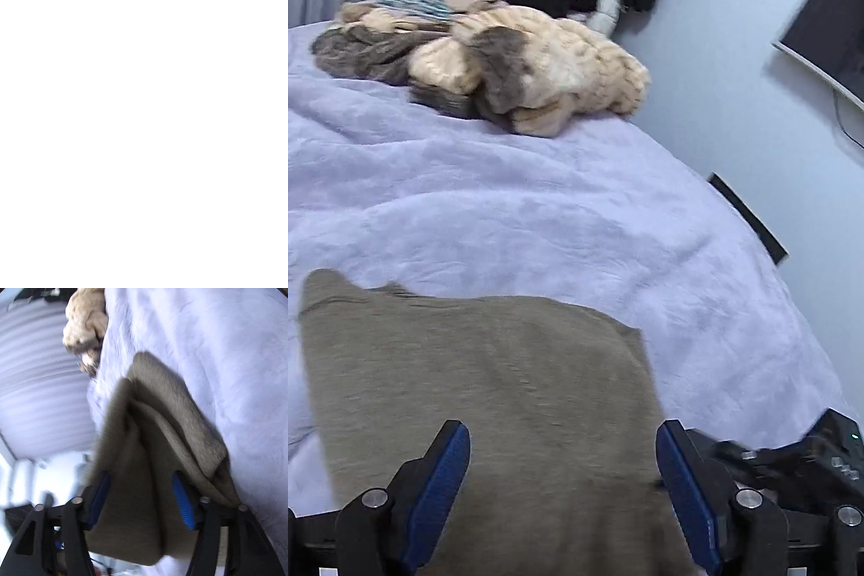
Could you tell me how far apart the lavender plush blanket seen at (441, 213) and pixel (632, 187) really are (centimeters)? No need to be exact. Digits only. 25
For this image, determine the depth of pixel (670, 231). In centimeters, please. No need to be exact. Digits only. 40
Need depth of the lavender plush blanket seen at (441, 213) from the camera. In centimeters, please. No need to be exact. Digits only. 30
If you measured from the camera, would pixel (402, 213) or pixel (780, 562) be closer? pixel (780, 562)
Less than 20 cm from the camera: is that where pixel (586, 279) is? no
